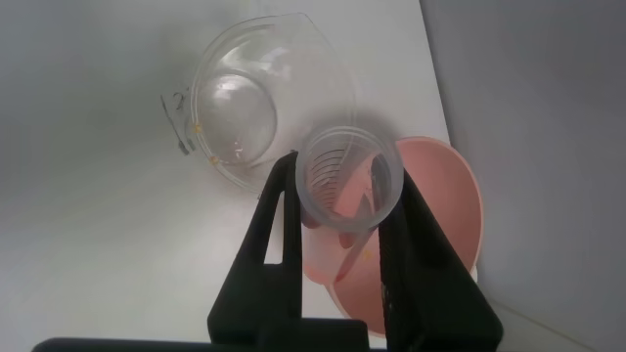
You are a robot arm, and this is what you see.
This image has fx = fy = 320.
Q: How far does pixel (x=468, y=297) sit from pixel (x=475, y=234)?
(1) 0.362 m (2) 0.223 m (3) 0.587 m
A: 2
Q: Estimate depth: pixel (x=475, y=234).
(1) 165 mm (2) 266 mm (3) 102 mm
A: 2
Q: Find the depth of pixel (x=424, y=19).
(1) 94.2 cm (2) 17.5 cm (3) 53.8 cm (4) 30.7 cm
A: 4
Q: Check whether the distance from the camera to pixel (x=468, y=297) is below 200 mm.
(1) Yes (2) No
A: 1
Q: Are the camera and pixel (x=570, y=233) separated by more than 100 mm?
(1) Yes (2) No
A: 1
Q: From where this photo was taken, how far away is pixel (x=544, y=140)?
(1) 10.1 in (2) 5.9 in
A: 1
